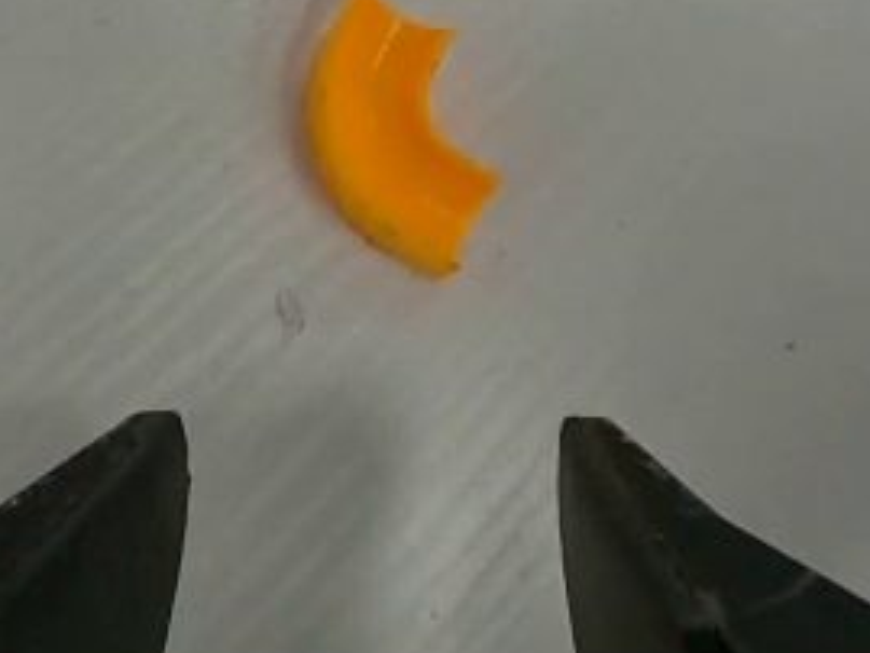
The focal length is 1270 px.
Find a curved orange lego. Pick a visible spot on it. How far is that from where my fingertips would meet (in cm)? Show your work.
Where the fingertips would meet: at (387, 443), depth ≈ 14.9 cm
Curved orange lego: at (412, 192), depth ≈ 18.0 cm
Forward = object depth - fingertip depth = 18.0 - 14.9 = 3.1 cm
Right of the fingertips ≈ 0.2 cm
Down from the fingertips ≈ -3.2 cm
Distance = √(forward² + right² + down²) = √(3.1² + 0.2² + (-3.2)²) = 4.5 cm
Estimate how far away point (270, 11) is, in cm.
18.2
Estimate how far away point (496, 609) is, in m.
0.184
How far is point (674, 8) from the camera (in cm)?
20.5
